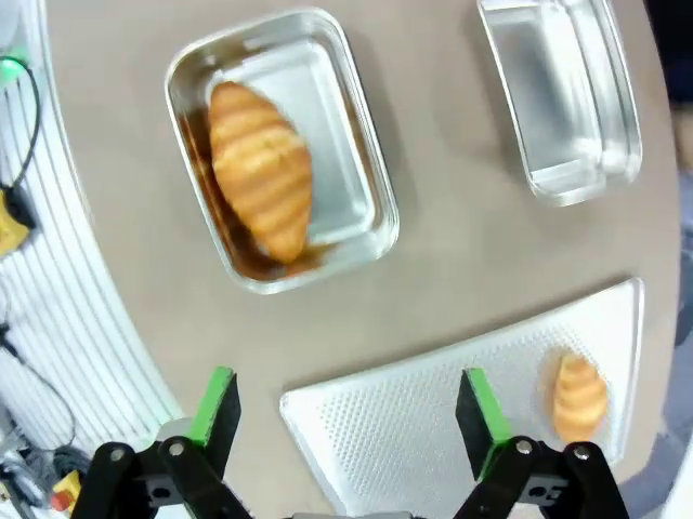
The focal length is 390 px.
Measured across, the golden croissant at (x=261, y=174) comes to 7.0 centimetres.
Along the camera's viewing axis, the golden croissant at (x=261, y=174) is 26.0 centimetres out.
